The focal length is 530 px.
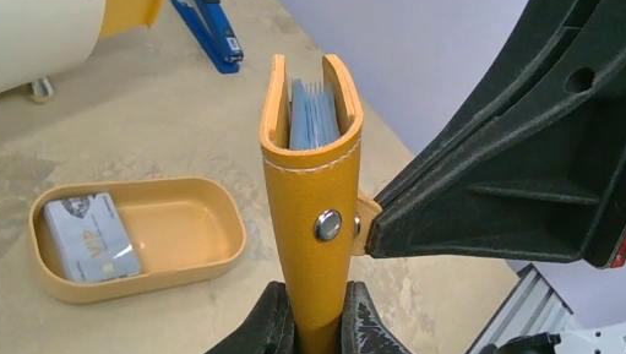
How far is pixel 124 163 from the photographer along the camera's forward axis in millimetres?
575

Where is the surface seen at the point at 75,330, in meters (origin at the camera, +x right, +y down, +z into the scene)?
(-0.200, 0.130, 0.454)

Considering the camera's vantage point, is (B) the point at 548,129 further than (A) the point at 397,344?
Yes

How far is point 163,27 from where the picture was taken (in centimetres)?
73.4

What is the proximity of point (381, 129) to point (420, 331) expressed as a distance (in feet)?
1.108

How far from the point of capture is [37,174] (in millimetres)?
522

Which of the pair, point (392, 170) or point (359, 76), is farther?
point (359, 76)

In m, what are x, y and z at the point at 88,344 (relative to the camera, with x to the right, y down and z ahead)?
(-0.189, 0.142, 0.451)

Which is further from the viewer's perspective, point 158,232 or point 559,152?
point 158,232

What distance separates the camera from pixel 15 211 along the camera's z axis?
0.491 metres

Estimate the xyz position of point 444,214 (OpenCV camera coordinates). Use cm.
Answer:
(4.2, 1.2, 16.5)

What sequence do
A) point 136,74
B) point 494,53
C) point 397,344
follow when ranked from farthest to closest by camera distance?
point 494,53, point 136,74, point 397,344

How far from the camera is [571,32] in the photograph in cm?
16.5

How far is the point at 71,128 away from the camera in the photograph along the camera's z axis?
57.1cm

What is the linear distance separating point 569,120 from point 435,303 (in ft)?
1.772

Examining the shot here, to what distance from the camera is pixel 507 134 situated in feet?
0.516

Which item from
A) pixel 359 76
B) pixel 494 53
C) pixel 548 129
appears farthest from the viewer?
pixel 359 76

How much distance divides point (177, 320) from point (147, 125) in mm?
235

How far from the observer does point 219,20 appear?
72.7 cm

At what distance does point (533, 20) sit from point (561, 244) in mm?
79

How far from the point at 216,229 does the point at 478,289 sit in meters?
0.384

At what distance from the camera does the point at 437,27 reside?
2.531ft

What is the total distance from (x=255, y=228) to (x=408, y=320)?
0.217m
